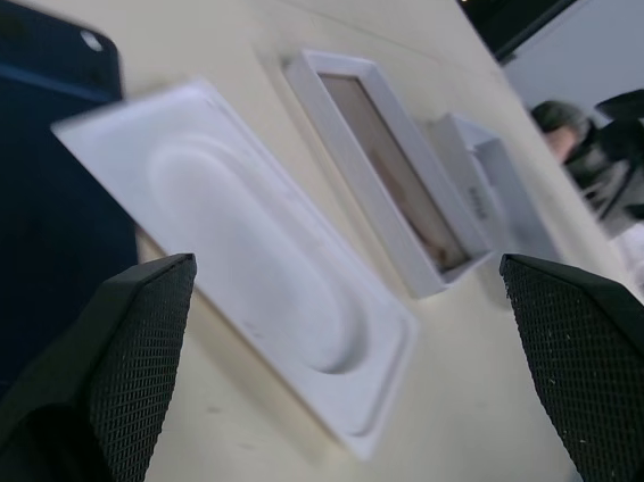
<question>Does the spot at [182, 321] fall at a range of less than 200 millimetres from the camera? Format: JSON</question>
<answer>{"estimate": true}</answer>
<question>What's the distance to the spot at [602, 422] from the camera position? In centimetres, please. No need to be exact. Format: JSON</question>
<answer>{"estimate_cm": 7}</answer>
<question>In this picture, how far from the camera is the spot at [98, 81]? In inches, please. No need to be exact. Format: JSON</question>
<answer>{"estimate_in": 7}</answer>
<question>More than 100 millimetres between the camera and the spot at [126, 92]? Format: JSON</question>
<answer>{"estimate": true}</answer>
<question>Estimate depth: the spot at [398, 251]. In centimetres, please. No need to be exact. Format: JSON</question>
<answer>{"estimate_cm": 27}</answer>
